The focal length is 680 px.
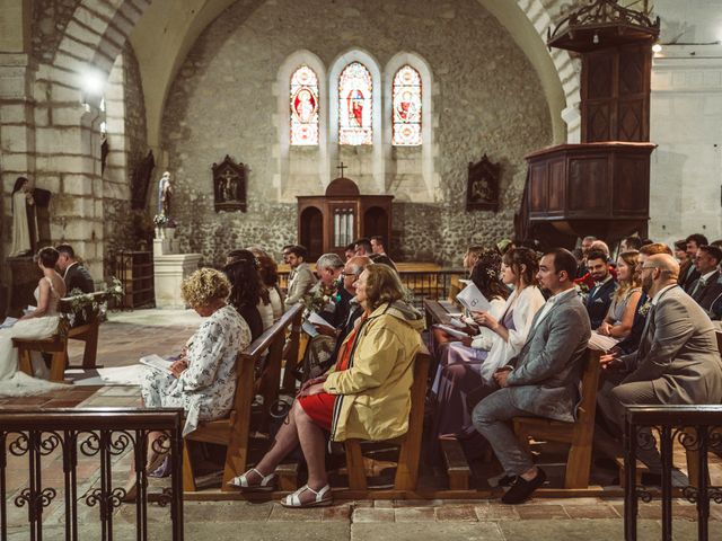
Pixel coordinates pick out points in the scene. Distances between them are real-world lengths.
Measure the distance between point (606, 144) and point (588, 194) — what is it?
0.62 metres

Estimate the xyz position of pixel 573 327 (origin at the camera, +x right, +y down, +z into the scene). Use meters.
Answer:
(1.00, 0.27, 3.21)

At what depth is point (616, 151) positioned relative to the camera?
8.22m

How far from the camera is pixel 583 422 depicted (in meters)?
3.37

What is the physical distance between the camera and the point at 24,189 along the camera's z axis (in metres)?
9.55

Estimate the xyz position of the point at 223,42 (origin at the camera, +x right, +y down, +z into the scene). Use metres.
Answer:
(-3.02, -5.03, 15.06)

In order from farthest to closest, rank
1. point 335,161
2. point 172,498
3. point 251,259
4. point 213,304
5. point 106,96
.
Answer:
point 335,161, point 106,96, point 251,259, point 213,304, point 172,498

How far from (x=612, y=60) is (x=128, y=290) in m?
8.73

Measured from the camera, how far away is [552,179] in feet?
28.7

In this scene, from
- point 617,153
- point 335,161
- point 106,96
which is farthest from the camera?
point 335,161

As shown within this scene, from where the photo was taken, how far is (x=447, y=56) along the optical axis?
596 inches

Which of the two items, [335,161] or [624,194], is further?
[335,161]

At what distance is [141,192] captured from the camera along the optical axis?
46.8ft

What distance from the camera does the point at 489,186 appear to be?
15.2 m

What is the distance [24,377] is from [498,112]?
1189 cm

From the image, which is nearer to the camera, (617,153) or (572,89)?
(617,153)

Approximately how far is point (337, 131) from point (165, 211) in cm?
470

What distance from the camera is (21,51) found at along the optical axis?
9.53 metres

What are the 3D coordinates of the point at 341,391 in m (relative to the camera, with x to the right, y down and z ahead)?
(-0.09, 0.57, 3.22)

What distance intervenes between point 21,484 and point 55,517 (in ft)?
1.90

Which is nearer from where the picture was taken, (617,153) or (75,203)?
(617,153)

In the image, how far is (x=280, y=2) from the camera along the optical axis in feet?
49.4

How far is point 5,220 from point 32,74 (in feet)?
6.98
